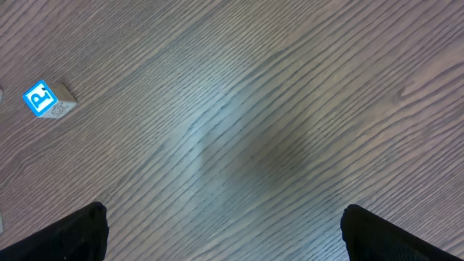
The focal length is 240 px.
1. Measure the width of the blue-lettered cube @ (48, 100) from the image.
Just about 4.1 cm.
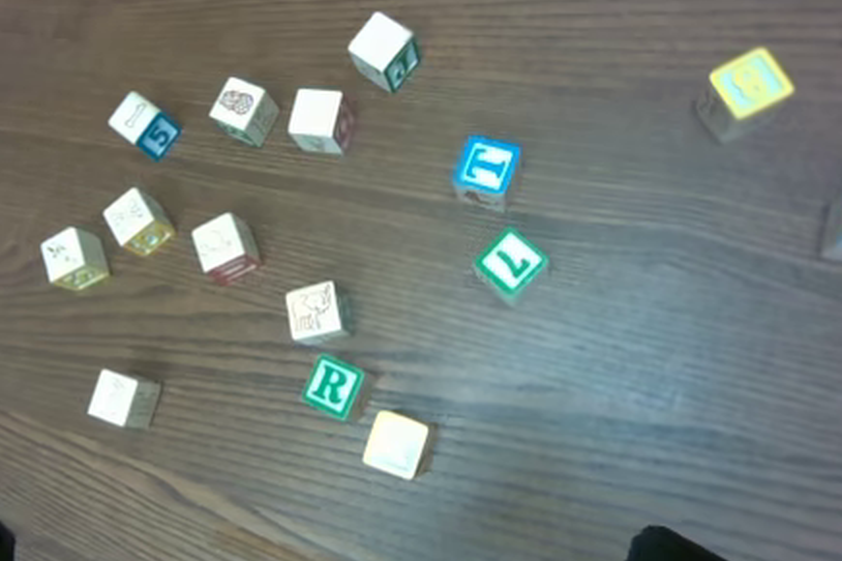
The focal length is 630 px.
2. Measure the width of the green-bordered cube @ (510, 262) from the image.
Just about 2.8 cm.
